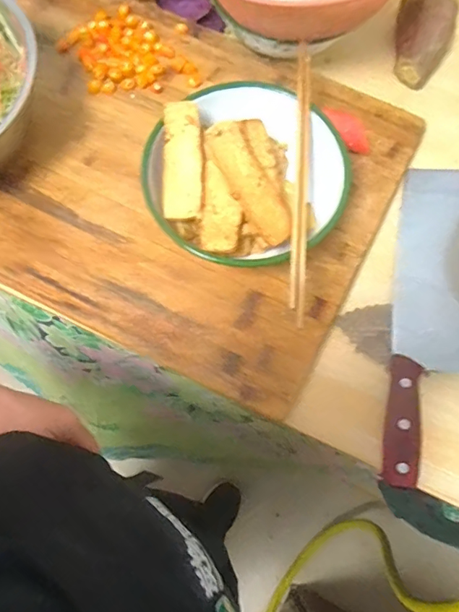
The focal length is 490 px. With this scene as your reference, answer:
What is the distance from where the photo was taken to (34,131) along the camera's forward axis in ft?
1.747

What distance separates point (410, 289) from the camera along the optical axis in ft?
1.678

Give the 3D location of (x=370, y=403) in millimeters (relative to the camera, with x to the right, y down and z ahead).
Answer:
(135, 96, 475)

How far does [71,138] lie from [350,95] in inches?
12.08

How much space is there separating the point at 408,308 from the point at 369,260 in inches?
2.51

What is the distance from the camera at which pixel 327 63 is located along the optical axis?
59.8cm

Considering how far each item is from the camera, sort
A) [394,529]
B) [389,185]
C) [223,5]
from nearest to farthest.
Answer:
[223,5] → [389,185] → [394,529]

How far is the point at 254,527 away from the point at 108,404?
1.988ft

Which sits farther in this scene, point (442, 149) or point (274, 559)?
point (274, 559)

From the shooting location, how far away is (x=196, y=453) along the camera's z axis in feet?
2.952

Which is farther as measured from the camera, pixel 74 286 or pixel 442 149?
pixel 442 149

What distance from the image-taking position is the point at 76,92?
54.4 cm

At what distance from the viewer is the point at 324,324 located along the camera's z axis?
482mm

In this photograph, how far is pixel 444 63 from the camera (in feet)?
1.997

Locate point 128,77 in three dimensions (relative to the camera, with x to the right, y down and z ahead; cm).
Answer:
(-11.3, -25.0, 54.8)

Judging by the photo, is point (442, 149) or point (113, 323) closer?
point (113, 323)

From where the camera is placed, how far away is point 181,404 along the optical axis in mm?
712

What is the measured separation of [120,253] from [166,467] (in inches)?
30.62

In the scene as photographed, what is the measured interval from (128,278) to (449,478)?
0.367m

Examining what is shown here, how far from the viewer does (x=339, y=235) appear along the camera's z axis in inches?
19.92

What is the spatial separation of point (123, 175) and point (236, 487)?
90.0 cm

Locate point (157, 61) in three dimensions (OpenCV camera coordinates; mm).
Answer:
(-81, -268, 554)

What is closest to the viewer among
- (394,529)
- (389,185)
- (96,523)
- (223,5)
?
(96,523)
